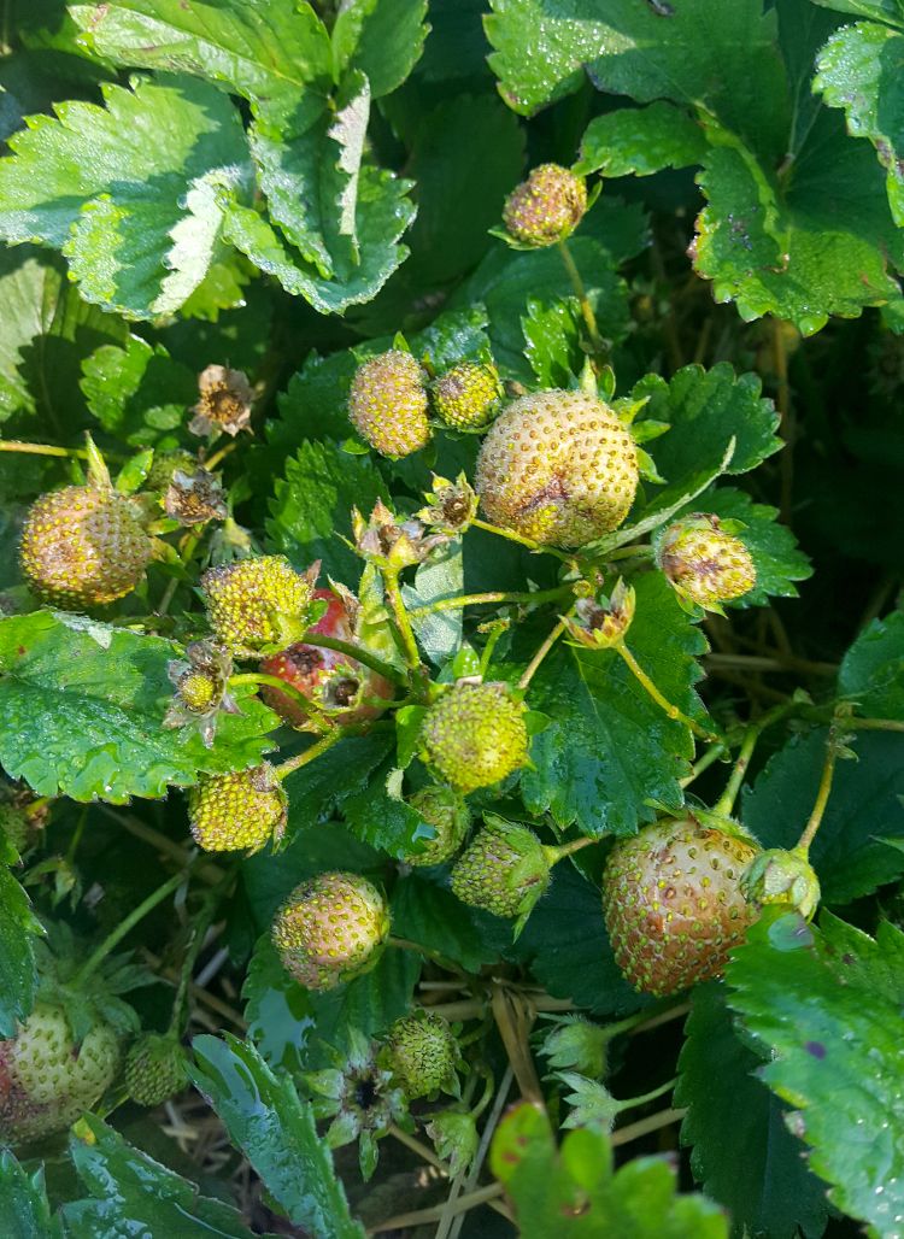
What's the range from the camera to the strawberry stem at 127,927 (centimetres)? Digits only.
30.0
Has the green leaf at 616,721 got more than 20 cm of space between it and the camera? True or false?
true
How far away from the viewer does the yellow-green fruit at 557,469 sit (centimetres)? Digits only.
26.6
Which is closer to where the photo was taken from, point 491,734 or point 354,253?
point 491,734
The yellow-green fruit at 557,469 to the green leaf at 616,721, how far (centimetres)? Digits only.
4.3
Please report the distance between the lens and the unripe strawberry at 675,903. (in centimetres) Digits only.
26.6
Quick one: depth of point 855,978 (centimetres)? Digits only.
25.2
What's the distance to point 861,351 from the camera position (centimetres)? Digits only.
36.0
